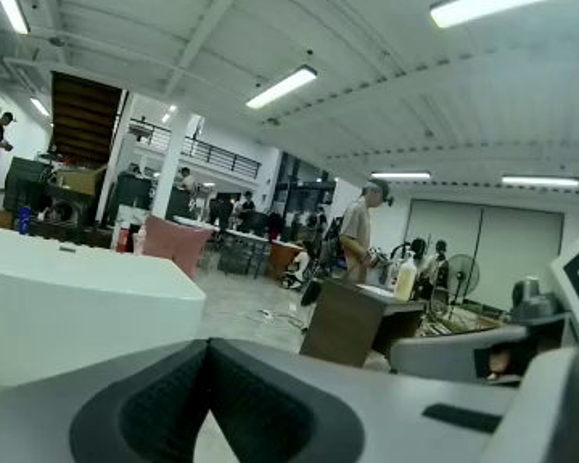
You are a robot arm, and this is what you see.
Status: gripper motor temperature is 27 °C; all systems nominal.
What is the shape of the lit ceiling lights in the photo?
Long and rectangular
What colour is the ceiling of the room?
White
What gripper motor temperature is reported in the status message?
The reported gripper motor temperature is 27 °C.
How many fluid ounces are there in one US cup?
Eight fluid ounces
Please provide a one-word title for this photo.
Workshop
how far past the spot near (42, 306) is the spot at (71, 57), depth-wise
Give it in metres.
The difference in camera distance, the spot at (71, 57) minus the spot near (42, 306), is 1.42m.
The spot at (195, 306) is less than 0.5m from camera, true? Write 1 for yes and 0 for no.
0
closest to cam between the spot at (158, 196) and the spot at (15, 307)?
The spot at (158, 196) and the spot at (15, 307) differ in depth, and the closer of them is the spot at (15, 307).
Tell me which of the spot at (89, 208) and the spot at (271, 221) is more distant from the lens.
Looking at the spot at (89, 208) and the spot at (271, 221), the one further back is the spot at (271, 221).
